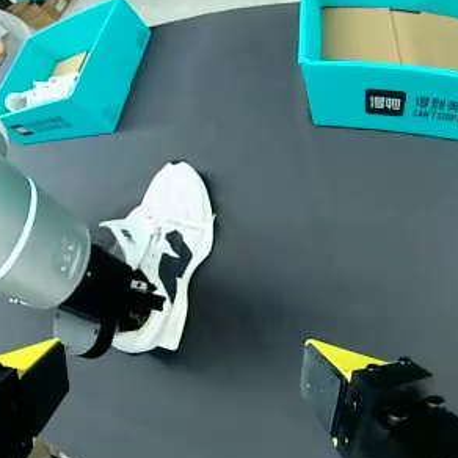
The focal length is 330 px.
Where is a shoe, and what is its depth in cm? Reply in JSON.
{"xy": [167, 236], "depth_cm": 46.2}
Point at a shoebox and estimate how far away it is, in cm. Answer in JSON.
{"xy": [107, 32], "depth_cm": 58.5}
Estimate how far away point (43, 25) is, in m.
2.776
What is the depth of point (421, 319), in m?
0.329
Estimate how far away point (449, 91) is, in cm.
28.3
